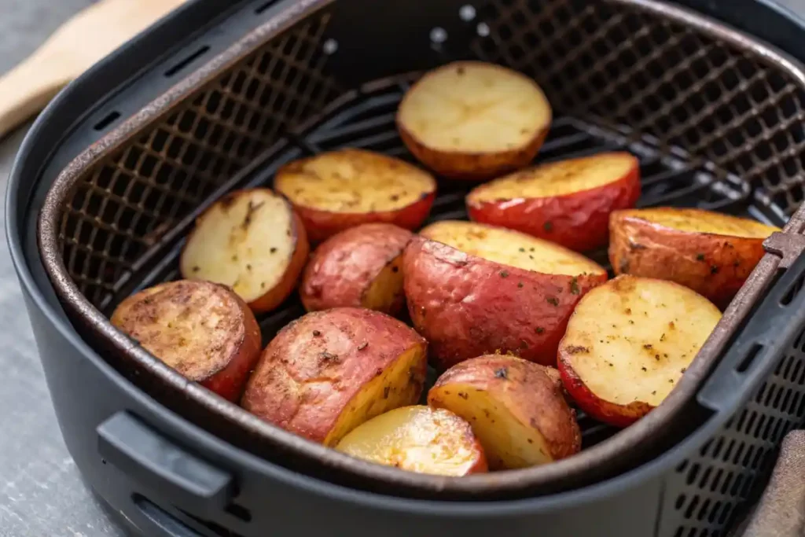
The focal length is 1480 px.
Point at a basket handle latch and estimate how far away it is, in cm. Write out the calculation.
Pixel: (163, 465)
Opposite edges: (97, 428), (228, 502)
Size in pixels = sqrt((228 - 97)^2 + (502 - 428)^2) = 150 px
Physical size: about 3.6 cm
Distance = focal length * physical size / size in pixels = 1480 * 3.6 / 150 = 35.5 cm
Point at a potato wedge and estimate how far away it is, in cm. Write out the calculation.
Pixel: (493, 292)
Opposite edges: (404, 285), (605, 280)
Size in pixels = sqrt((605 - 404)^2 + (285 - 280)^2) = 201 px
Physical size: about 5.9 cm
Distance = focal length * physical size / size in pixels = 1480 * 5.9 / 201 = 43.4 cm
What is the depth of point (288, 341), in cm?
41.6
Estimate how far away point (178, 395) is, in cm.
37.1
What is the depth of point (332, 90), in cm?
54.6
